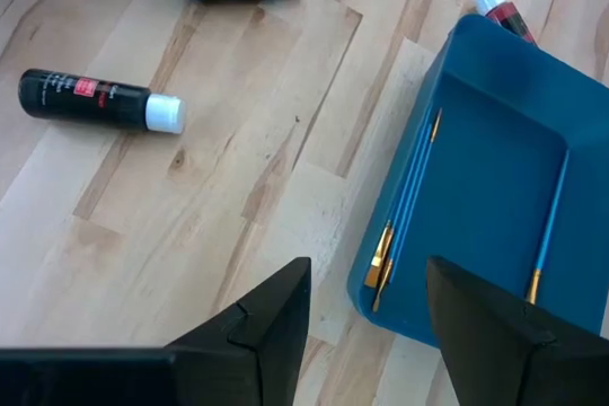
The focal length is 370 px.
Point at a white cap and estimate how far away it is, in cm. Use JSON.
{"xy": [166, 112], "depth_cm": 26.0}
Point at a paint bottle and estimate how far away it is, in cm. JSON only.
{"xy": [62, 96], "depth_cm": 24.3}
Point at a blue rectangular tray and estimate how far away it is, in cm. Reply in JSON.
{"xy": [529, 111], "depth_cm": 35.9}
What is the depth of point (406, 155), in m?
0.28
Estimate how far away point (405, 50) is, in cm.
34.7
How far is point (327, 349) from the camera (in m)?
0.29
